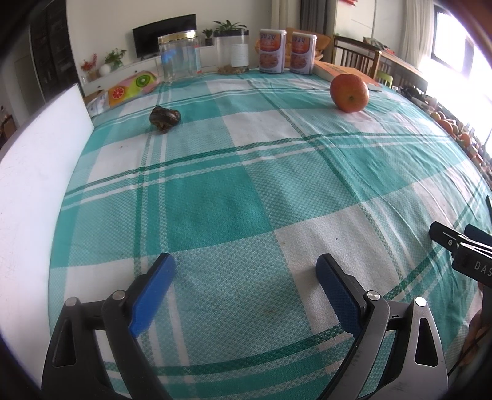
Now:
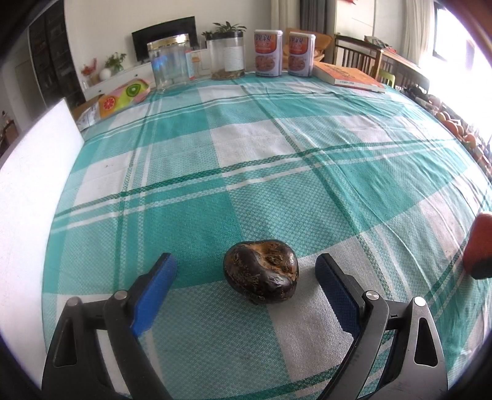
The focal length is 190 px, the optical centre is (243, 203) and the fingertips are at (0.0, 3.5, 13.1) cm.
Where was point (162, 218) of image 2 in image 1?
[183, 188]
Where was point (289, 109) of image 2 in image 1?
[292, 102]
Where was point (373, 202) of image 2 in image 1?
[371, 180]
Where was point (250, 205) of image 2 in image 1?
[265, 175]
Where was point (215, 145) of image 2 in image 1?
[228, 129]
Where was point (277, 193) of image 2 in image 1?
[288, 167]
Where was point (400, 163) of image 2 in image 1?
[394, 151]
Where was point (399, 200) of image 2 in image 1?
[394, 180]
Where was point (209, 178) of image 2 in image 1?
[226, 155]
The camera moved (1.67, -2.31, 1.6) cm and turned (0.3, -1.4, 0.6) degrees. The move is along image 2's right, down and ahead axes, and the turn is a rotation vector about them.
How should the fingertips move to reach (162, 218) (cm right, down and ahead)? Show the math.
Match in image 1: (183, 188)
Lens distortion: too large to triangulate
Depth ≈ 13.7 cm
Right of the camera ≈ -6.2 cm
Down from the camera ≈ 1.2 cm
Offset = (right, down, depth) - fingertips = (-6.2, 1.2, 13.7) - (0.0, 3.5, 13.1) = (-6.2, -2.3, 0.6) cm
Is that point where the fingertips would close? no
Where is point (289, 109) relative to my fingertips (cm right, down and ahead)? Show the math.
Match in image 1: (292, 102)
Lens distortion: too large to triangulate
Depth ≈ 24.3 cm
Right of the camera ≈ 6.5 cm
Down from the camera ≈ -13.5 cm
Offset = (right, down, depth) - fingertips = (6.5, -13.5, 24.3) - (0.0, 3.5, 13.1) = (6.5, -17.0, 11.2) cm
Is that point where the fingertips would close? no
